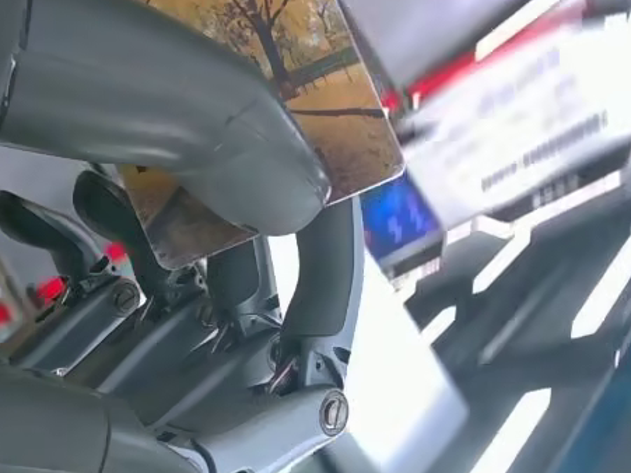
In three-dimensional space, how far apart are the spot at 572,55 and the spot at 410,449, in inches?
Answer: 188.5 inches
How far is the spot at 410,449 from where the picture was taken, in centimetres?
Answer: 360.1 centimetres
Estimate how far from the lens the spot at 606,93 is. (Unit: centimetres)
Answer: 646.0 centimetres
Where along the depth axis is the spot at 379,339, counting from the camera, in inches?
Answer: 150.4 inches
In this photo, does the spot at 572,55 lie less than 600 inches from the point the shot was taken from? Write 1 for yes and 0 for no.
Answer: 1
